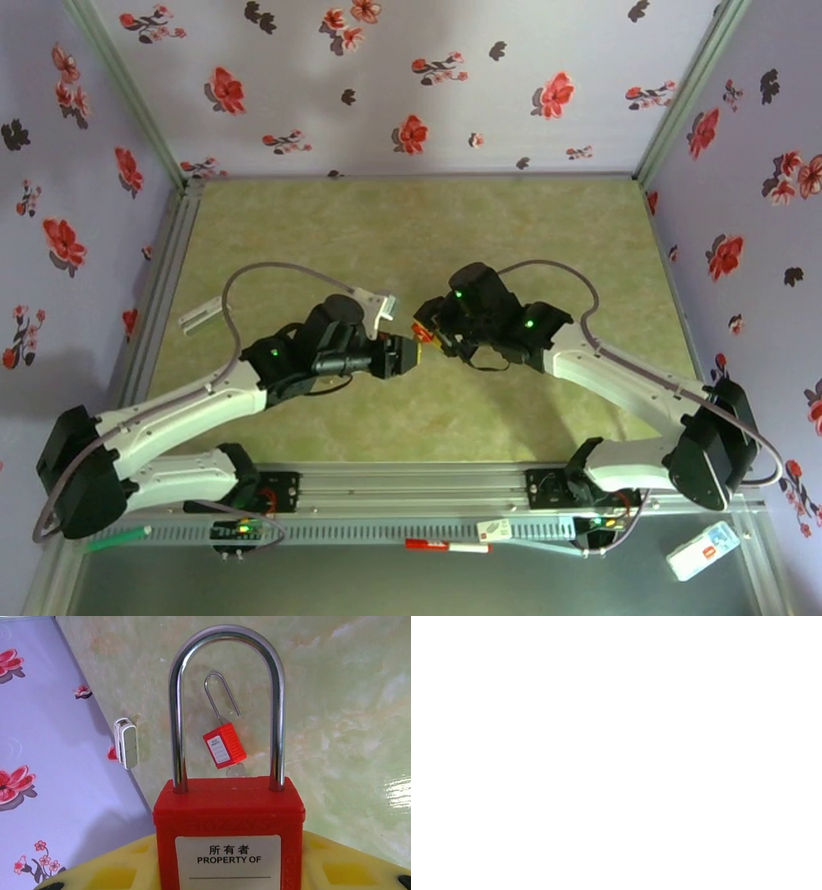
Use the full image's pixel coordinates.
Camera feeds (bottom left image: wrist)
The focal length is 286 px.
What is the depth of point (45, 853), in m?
0.585
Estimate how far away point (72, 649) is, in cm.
62.5
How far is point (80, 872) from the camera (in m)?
0.069
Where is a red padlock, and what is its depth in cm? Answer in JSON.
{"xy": [230, 816], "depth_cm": 7.0}
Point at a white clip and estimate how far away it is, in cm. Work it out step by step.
Pixel: (126, 743)
Edge pixels: (115, 743), (137, 742)
Apparent span = √((137 − 115)² + (743 − 742)²) = 22 px
Real span ≈ 4.2 cm
Depth = focal length × real span ÷ apparent span = 286 × 4.2 ÷ 22 = 54.6 cm
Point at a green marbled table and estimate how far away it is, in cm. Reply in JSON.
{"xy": [368, 707], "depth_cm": 21.1}
